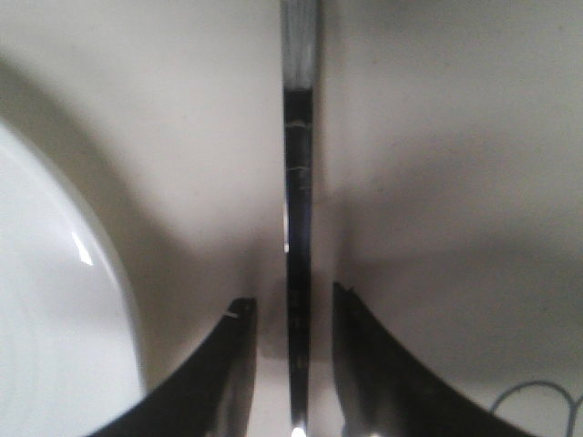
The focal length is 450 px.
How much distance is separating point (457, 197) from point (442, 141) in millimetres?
15

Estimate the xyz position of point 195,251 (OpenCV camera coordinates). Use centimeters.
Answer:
(-2.6, 1.2, 12.6)

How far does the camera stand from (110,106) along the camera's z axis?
11.9 centimetres

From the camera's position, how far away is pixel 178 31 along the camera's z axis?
0.115 m

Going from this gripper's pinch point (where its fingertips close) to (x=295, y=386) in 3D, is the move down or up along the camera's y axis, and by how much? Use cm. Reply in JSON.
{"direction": "down", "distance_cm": 2.0}

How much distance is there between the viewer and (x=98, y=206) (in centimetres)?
12.4

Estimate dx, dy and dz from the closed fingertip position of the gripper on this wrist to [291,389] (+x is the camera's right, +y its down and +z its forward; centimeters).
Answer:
(-0.2, 2.1, 1.6)

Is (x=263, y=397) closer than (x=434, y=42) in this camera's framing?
No

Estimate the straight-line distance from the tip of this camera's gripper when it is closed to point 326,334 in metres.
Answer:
0.016

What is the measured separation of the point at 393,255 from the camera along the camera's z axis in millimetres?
124

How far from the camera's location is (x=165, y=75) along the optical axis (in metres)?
0.117

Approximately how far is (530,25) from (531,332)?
0.081 meters

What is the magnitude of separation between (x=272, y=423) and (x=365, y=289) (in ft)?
0.166

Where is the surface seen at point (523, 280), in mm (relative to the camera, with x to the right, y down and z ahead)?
(64, 20, 123)

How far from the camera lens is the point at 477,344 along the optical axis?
0.127 meters

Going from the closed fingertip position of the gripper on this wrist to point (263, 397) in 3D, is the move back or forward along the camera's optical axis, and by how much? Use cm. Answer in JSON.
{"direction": "forward", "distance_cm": 1.8}

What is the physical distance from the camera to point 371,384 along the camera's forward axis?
0.079 meters

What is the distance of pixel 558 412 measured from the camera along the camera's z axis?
0.131 m

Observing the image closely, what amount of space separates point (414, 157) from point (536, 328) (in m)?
0.059

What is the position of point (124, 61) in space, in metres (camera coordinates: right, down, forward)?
(-0.043, -0.038, 0.117)

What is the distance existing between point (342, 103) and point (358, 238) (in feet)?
0.120

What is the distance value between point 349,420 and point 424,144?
0.070 meters

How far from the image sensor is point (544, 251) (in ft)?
0.398
